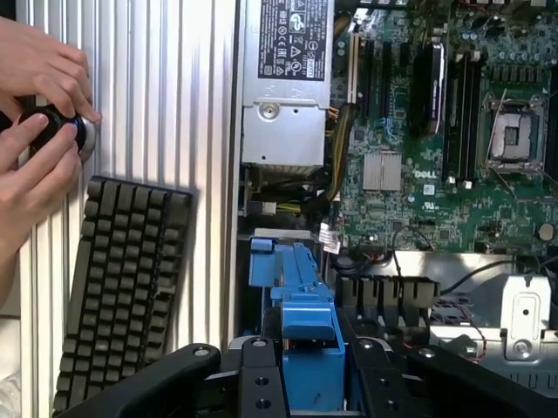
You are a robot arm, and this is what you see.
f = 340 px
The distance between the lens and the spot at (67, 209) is 43.9 cm.
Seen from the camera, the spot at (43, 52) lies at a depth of 38.5 cm.
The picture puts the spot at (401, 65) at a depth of 40.5 cm.
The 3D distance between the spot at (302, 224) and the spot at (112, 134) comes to 26.9 cm.
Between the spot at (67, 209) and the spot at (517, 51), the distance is 59.0 cm.
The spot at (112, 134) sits 43.0 cm from the camera.
